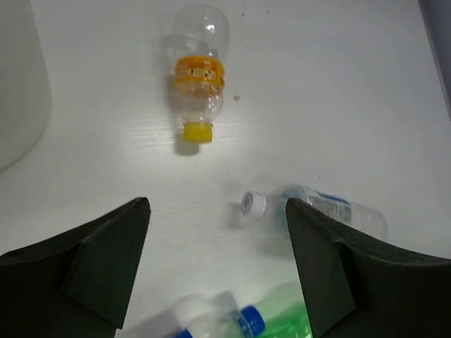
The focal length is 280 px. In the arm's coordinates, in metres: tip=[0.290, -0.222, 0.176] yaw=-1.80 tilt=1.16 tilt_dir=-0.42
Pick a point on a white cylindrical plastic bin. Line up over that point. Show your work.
White cylindrical plastic bin: pixel (25, 94)
Going straight down, the gripper lands at: (160, 220)
Offset right in the image ≈ -0.114 m
Offset up in the image ≈ 0.078 m
Image right, in the arm's axes = (cos(yaw), sin(yaw)) = (cos(-1.80), sin(-1.80)) = (-0.227, -0.974)
Image up, in the arm's axes = (-sin(yaw), cos(yaw)) = (0.974, -0.227)
Move = offset right * image right + offset up * image up = -0.114 * (-0.227, -0.974) + 0.078 * (0.974, -0.227) = (0.102, 0.093) m
Goal = tip + move = (0.290, -0.222) + (0.102, 0.093) = (0.392, -0.129) m
Length of the move = sqrt(0.102^2 + 0.093^2) = 0.138 m
Lined up already (within 0.02 m)? 0.138 >= 0.02, so no
